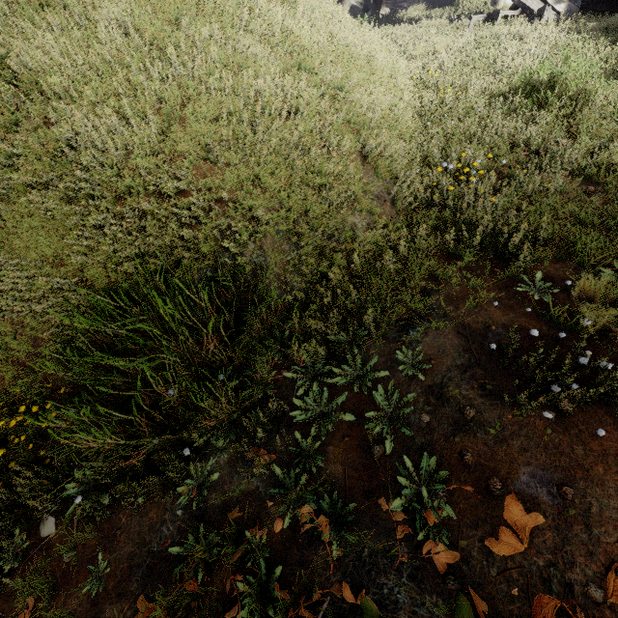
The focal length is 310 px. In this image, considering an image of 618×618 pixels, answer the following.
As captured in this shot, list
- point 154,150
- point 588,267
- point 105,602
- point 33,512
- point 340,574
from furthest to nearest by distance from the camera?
point 154,150 > point 588,267 > point 33,512 > point 105,602 > point 340,574

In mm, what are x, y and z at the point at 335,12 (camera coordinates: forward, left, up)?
(4773, -410, 4587)

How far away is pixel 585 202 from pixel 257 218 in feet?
8.45

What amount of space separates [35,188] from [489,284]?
348 cm

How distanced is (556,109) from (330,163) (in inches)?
110

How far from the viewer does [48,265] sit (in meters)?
2.43

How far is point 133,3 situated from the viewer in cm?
250

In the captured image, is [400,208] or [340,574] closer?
[340,574]

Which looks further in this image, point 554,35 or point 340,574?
point 554,35

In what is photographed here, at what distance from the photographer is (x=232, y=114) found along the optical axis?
2514 millimetres

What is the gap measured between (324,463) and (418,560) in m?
0.55

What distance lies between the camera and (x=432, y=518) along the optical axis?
132 cm

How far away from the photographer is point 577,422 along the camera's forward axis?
1.46m

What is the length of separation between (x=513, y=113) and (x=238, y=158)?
11.1 feet

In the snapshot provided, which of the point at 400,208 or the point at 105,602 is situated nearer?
the point at 105,602

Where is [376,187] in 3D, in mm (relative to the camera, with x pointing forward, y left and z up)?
(2684, -583, 1052)

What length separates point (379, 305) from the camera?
2.06 meters

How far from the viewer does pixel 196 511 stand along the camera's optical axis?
5.29 ft

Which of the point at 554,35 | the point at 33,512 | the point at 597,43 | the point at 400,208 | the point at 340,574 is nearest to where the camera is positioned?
the point at 340,574

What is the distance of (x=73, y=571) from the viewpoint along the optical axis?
60.3 inches

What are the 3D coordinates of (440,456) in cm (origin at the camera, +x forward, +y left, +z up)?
(150, -64, -71)

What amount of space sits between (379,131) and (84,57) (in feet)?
8.66

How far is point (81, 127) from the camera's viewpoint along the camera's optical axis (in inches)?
85.7
